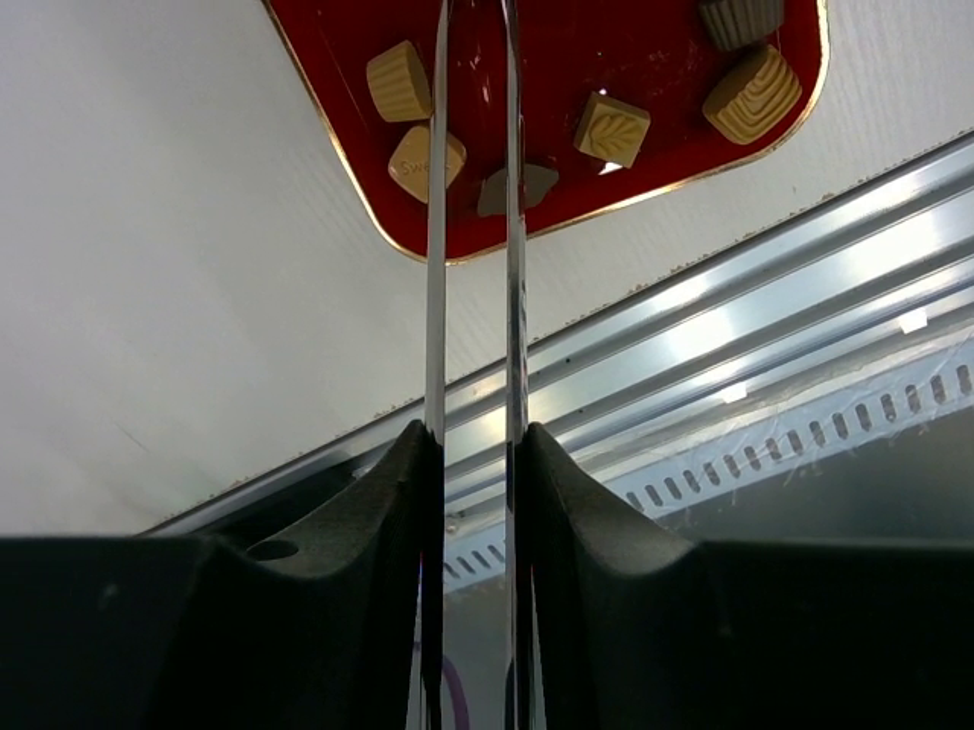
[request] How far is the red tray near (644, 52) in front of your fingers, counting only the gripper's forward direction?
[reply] 13.9 cm
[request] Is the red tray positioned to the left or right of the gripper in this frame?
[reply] Right
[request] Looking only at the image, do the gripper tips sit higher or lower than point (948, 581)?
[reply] Higher
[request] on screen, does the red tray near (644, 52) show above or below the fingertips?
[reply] Above
